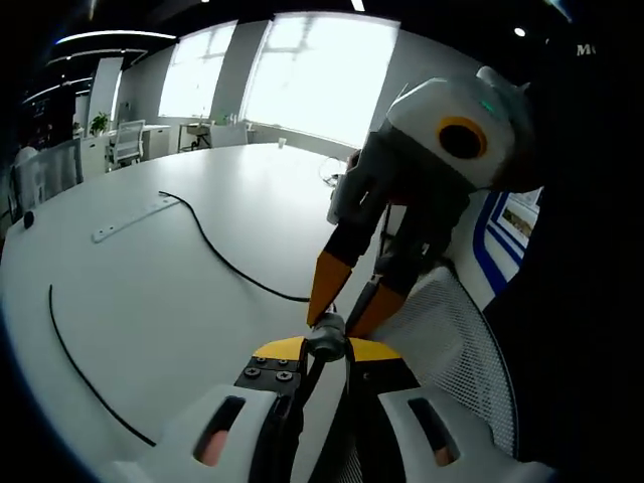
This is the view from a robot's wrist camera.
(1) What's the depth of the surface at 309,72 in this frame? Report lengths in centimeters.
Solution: I'd say 208.4 cm.
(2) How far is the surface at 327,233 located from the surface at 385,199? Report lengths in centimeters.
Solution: Around 45.2 cm, point to point.
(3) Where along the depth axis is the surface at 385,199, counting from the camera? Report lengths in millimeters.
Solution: Looks like 131 mm.
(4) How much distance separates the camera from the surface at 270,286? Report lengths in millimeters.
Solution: It's 360 mm away.
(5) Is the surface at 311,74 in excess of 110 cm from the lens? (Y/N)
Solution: Y.
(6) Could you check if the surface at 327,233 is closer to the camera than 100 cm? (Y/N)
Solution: Y.
